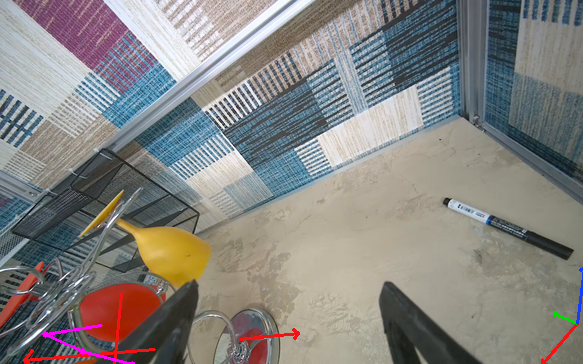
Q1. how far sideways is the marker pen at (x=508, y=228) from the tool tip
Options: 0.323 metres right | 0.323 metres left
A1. 0.323 metres right

